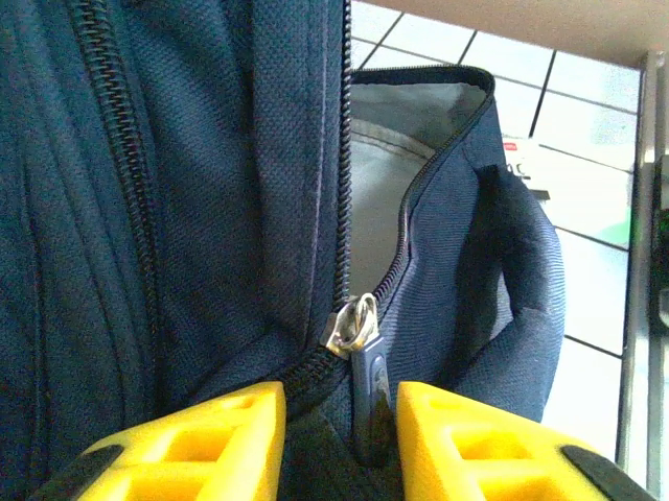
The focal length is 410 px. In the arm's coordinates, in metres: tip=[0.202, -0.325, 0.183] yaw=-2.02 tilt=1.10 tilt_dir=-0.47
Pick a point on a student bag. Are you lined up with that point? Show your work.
Student bag: at (209, 157)
Where the gripper would land if lowered straight down: (338, 403)
Error right in the image ≈ -0.031 m
Error up in the image ≈ 0.045 m
Image right, in the arm's axes = (cos(yaw), sin(yaw)) = (cos(-2.02), sin(-2.02)) = (-0.434, -0.901)
Image up, in the arm's axes = (-sin(yaw), cos(yaw)) = (0.901, -0.434)
Move = error right × image right + error up × image up = -0.031 × (-0.434, -0.901) + 0.045 × (0.901, -0.434) = (0.054, 0.008) m
New position = tip + move = (0.202, -0.325) + (0.054, 0.008) = (0.256, -0.317) m
Distance to move = √(0.054² + 0.008²) = 0.055 m
Lined up (within 0.02 m)? 0.055 ≥ 0.02, so no
